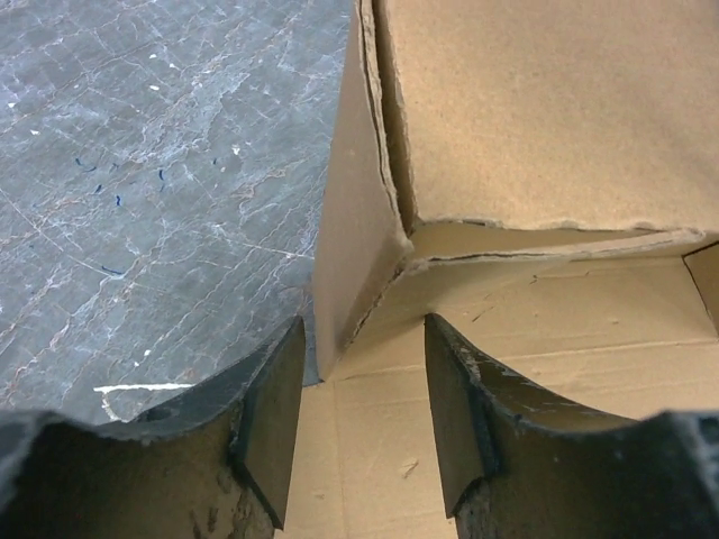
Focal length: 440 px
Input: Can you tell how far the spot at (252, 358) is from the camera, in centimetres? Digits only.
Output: 10.6
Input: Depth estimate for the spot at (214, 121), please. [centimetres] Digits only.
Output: 27.6
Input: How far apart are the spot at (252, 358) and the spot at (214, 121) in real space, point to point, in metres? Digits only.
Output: 0.216
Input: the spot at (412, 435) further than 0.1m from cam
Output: yes
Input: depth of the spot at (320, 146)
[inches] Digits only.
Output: 11.1
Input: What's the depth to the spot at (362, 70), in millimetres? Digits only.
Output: 82
